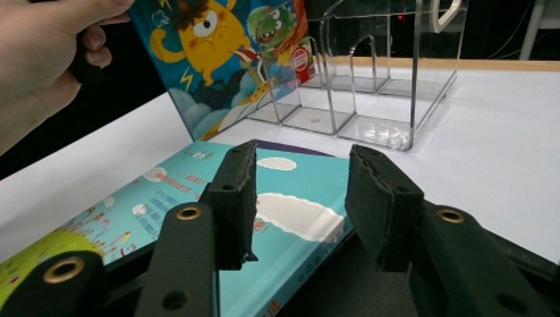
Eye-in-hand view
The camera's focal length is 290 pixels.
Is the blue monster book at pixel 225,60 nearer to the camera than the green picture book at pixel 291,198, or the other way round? the green picture book
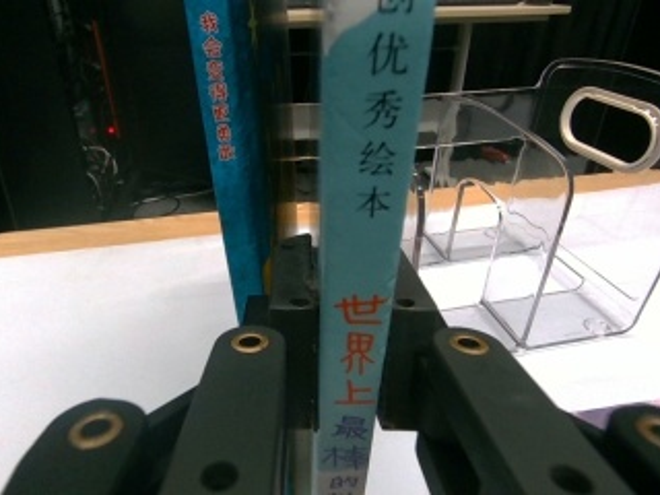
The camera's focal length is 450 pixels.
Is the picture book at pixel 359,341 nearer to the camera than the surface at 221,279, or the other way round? the picture book at pixel 359,341
